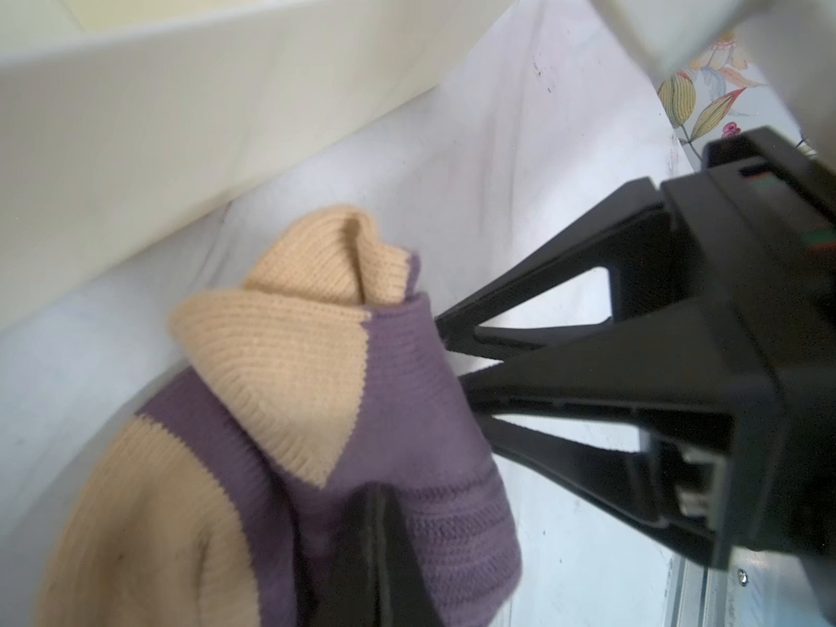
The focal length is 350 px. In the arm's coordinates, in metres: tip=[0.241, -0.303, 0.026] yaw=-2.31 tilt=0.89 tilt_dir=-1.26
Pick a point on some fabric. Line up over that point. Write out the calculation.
Fabric: at (336, 403)
Going straight down, the gripper lands at: (338, 494)
Gap right in the image ≈ -0.020 m
Gap up in the image ≈ 0.025 m
Image right, in the arm's axes = (cos(yaw), sin(yaw)) = (cos(-2.31), sin(-2.31)) = (-0.674, -0.739)
Image up, in the arm's axes = (-sin(yaw), cos(yaw)) = (0.739, -0.674)
Move = gap right × image right + gap up × image up = -0.020 × (-0.674, -0.739) + 0.025 × (0.739, -0.674) = (0.032, -0.002) m
New position = tip + move = (0.241, -0.303) + (0.032, -0.002) = (0.273, -0.305) m
Distance to move = √(0.032² + (-0.002)²) = 0.032 m
Already lined up (within 0.02 m)? 0.032 ≥ 0.02, so no
